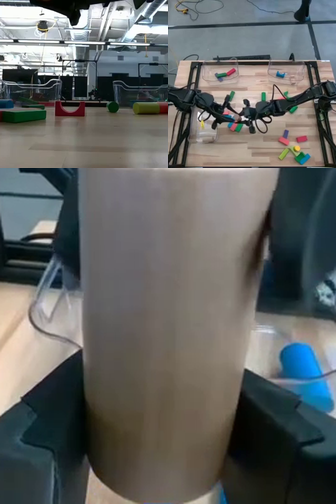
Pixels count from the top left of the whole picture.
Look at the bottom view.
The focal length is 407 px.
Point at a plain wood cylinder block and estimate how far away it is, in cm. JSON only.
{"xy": [173, 308], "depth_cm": 6.3}
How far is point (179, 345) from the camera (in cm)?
6.6
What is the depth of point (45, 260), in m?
0.537
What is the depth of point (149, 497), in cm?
8.0
